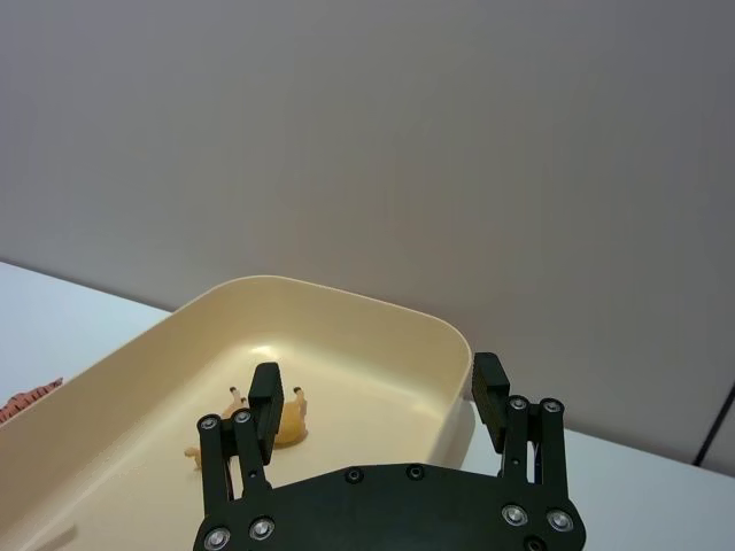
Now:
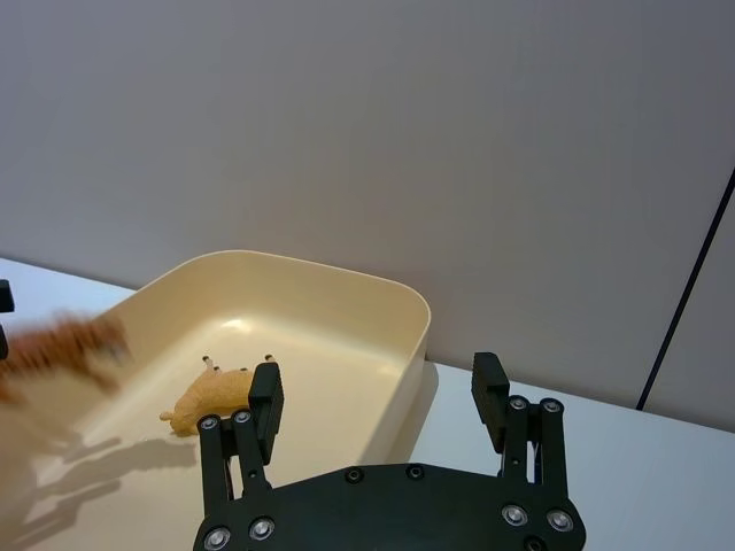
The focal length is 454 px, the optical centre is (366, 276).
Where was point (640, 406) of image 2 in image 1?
[697, 463]
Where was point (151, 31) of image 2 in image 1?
[190, 55]
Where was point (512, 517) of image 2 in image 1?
on the gripper
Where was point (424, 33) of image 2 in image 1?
[476, 62]
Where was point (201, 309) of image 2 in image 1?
[229, 335]
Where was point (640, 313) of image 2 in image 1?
[704, 364]
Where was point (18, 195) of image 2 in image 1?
[54, 212]
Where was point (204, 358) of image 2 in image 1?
[232, 389]
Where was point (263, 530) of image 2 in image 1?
on the gripper
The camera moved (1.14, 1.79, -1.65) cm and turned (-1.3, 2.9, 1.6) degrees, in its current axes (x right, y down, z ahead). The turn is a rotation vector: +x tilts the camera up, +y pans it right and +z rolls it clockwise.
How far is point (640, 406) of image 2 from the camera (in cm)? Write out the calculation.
In image 1: (697, 463)
Lens distortion: small
Without the rotation = (697, 463) rotated by (1.3, -2.9, -1.6) degrees = (665, 436)
Disparity in y = 436 − 406 = 30 px
Pixels from centre = 436 − 276 = 160 px
Depth = (focal length × move down − pixels from centre × move ahead) ÷ disparity = (454 × 1.79 − 160 × (-1.65)) ÷ 30 = (812.66 − (-264)) ÷ 30 = 1076.66 ÷ 30 = 35.9 cm
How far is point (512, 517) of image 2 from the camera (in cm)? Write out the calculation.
In image 1: it moves with the camera, so can't triangulate
Estimated depth ≈ 10.7 cm
